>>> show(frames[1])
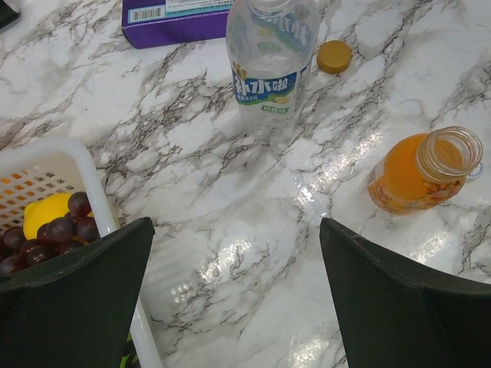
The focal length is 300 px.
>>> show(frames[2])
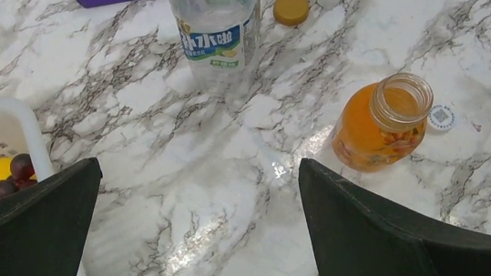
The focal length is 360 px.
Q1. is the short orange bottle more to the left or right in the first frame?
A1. right

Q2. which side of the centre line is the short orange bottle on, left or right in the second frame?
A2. right

